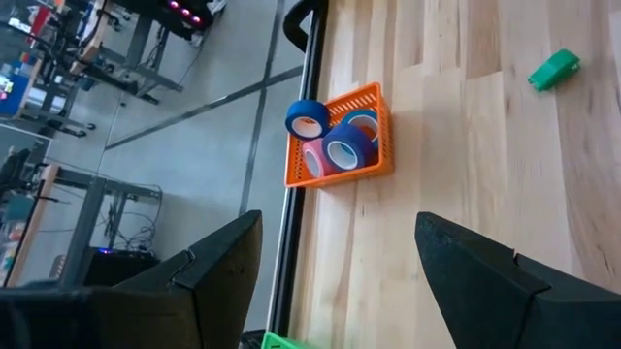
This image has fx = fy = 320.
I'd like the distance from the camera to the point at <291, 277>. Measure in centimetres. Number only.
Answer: 46
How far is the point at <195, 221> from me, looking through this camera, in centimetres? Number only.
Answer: 236
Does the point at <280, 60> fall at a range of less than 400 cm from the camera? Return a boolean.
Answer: true
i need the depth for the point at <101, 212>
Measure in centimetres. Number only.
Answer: 272
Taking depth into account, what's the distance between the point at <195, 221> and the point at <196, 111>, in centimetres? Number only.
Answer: 109
